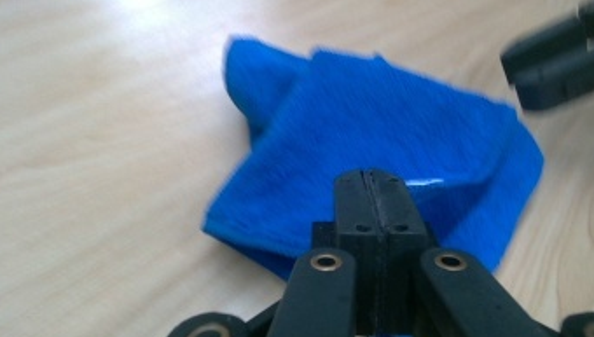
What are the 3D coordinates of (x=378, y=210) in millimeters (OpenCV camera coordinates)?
(20, 10, 91)

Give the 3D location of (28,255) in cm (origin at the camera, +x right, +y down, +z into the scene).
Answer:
(-11.3, 3.7, 16.8)

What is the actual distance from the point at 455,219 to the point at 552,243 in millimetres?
56

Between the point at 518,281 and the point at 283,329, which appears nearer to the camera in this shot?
the point at 283,329

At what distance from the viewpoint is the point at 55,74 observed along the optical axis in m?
0.249

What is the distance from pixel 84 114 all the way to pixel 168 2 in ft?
0.449

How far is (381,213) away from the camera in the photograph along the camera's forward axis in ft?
0.293

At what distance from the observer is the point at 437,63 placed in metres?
0.280

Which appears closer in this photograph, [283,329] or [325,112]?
[283,329]

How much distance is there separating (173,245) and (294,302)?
125 mm

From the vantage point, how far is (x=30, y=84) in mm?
241

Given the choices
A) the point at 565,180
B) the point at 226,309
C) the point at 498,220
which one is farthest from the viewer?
the point at 565,180

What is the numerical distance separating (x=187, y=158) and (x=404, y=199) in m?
0.142

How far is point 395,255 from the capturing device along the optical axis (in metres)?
0.079

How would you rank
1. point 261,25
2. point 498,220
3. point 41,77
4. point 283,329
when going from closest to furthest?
point 283,329, point 498,220, point 41,77, point 261,25

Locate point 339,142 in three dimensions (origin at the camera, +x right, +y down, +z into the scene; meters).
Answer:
(0.021, -0.012, 0.181)

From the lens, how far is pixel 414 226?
0.082 meters

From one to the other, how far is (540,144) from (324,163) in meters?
0.150

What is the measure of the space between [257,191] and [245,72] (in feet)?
0.221

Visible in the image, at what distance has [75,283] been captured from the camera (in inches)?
6.33

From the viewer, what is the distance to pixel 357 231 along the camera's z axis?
0.082 metres

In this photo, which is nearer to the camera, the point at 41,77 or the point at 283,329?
the point at 283,329

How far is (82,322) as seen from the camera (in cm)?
15.0
